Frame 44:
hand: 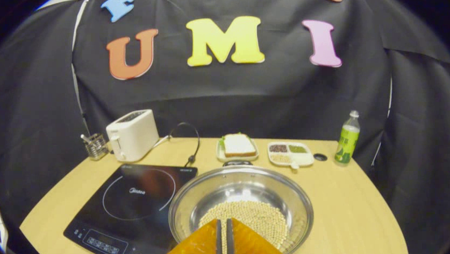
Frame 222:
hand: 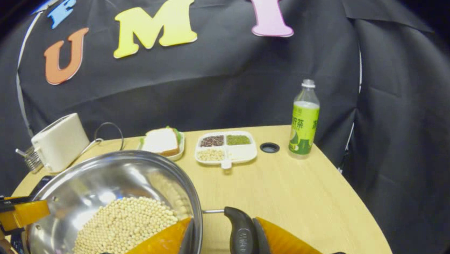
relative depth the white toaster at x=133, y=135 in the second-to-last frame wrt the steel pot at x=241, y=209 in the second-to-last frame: 21 cm
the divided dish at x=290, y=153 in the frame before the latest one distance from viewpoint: 58 cm
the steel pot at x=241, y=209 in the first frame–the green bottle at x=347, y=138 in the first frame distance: 42 cm
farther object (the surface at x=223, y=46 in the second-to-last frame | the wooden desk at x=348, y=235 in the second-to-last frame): the surface at x=223, y=46 in the second-to-last frame
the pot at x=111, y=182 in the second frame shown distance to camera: 21 cm
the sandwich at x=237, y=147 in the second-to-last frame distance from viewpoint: 61 cm
